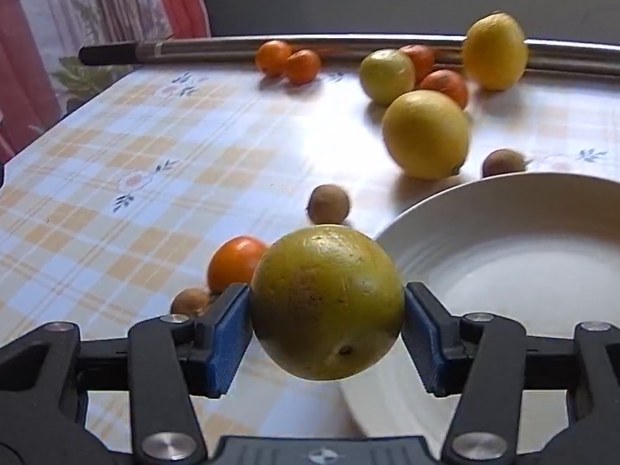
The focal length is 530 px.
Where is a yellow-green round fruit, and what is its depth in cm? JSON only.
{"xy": [325, 299], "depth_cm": 11.4}
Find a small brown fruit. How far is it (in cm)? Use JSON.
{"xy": [328, 206], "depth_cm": 31.2}
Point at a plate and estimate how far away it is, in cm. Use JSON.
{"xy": [548, 251], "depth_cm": 26.5}
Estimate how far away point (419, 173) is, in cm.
32.8
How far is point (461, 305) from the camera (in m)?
0.250
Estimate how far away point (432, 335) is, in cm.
10.2
